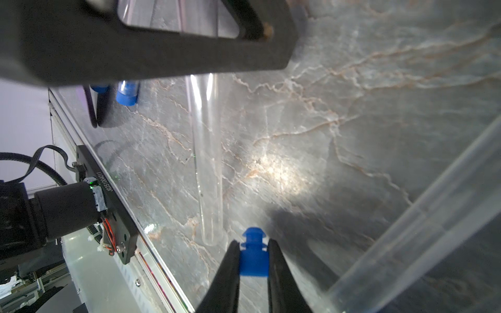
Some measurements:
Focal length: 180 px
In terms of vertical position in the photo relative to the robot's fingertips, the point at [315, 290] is further down.
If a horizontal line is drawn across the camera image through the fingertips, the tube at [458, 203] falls above it.
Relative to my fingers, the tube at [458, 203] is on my right.
